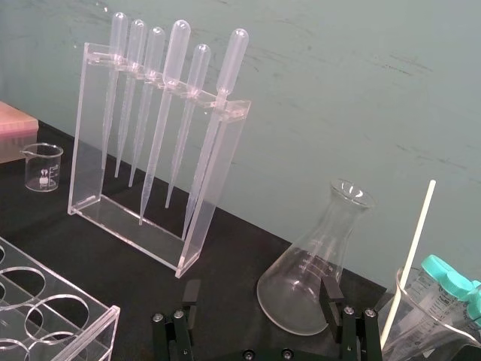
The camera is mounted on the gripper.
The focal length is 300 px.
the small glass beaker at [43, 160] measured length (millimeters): 59
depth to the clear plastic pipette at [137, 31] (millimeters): 256
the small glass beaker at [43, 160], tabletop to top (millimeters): 51
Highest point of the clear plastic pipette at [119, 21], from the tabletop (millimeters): 216
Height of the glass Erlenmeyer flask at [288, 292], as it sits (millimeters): 145
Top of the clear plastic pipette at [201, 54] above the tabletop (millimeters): 217
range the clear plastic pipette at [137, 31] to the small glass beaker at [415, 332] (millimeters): 336
